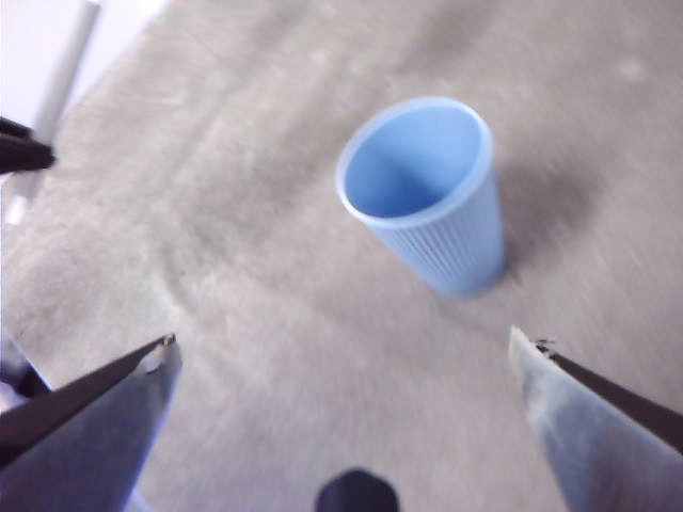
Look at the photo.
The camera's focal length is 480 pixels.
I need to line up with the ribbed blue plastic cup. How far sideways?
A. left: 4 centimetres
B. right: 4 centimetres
B

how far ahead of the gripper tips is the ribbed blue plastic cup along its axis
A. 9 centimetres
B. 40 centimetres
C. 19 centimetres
C

